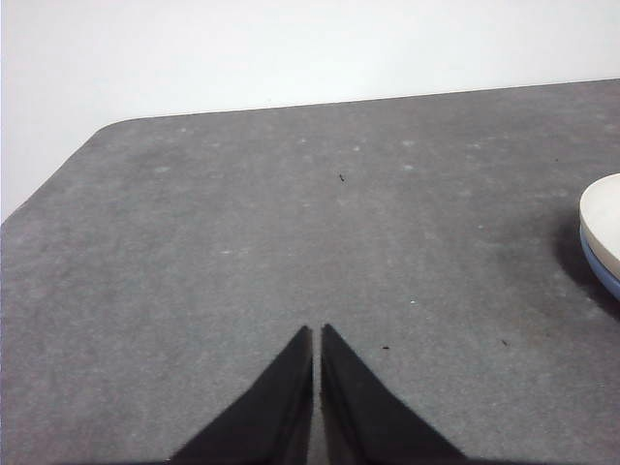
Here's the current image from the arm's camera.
Q1. The point at (138, 445) — depth?
1: 34.8cm
2: 52.8cm
3: 22.9cm
4: 15.1cm
A1. 3

Q2. 70cm — is the point at (251, 339) closer than that to the camera?
1: No
2: Yes
A2. 2

Q3. How far away from the viewer does the point at (548, 325) sit?
1: 9.8cm
2: 28.1cm
3: 16.6cm
A3. 2

Q4. Tell me the distance from the camera to the point at (571, 424).
1: 83.2cm
2: 34.6cm
3: 53.7cm
4: 22.4cm
A4. 4

Q5. Depth reading at the point at (164, 291)?
1: 22.6cm
2: 49.6cm
3: 33.5cm
4: 15.2cm
A5. 3

Q6. how much behind the point at (90, 339) is the point at (170, 66)
1: 36.7cm
2: 23.5cm
A6. 1

